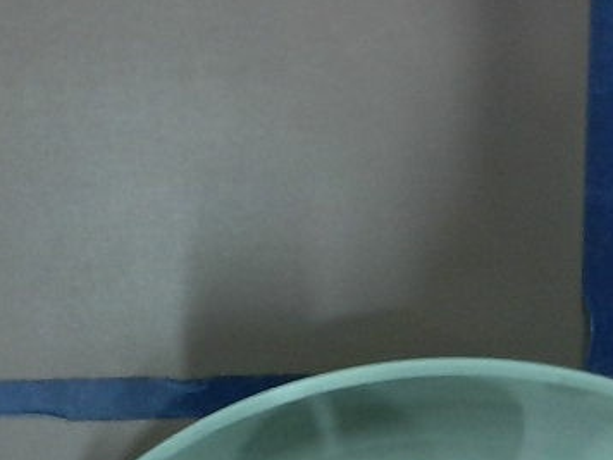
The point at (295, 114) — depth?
0.17 meters

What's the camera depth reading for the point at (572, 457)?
0.17 meters

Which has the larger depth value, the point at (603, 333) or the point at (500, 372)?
the point at (603, 333)

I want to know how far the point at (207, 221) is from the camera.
0.17 meters

